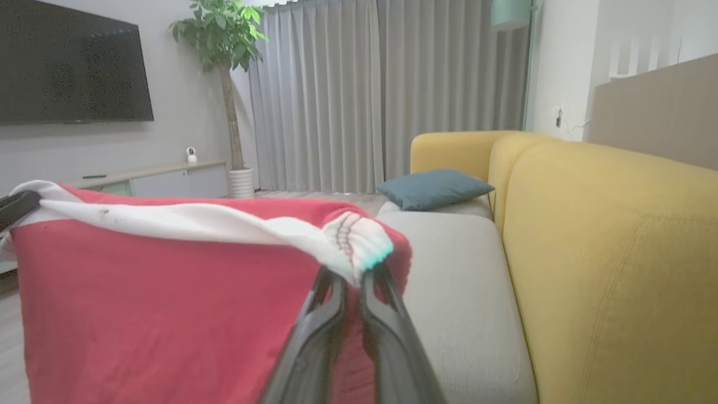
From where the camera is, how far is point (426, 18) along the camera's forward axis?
346.1cm

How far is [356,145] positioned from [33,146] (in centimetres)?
275.5

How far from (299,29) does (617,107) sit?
134.39 inches

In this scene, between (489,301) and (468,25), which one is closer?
(489,301)

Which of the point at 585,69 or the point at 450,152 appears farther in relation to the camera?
the point at 450,152

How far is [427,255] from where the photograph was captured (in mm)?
1059

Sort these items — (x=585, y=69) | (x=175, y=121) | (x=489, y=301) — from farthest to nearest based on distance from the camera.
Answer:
(x=175, y=121) > (x=585, y=69) > (x=489, y=301)

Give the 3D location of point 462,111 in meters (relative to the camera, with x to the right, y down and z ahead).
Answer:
(1.038, -0.904, 3.522)

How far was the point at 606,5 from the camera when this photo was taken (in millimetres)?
1438

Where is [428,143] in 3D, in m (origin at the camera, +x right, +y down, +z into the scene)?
(0.561, -0.470, 2.827)

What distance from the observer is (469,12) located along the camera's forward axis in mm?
3339

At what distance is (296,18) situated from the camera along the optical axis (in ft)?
12.547

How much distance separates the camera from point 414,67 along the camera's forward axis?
140.94 inches

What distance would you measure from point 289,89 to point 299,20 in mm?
717

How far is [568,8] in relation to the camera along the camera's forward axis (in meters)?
1.967

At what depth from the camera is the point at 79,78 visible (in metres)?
2.241

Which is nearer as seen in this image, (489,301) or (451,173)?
(489,301)

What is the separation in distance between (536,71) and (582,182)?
2540mm

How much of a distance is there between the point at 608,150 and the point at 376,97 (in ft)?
10.023

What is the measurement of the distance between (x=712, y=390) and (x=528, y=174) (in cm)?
75.9

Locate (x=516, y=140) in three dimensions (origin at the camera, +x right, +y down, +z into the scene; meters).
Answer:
(0.808, -0.315, 1.795)

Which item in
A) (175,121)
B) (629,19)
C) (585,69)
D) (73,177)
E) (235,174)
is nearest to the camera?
(629,19)

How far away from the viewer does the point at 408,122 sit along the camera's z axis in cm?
370.9
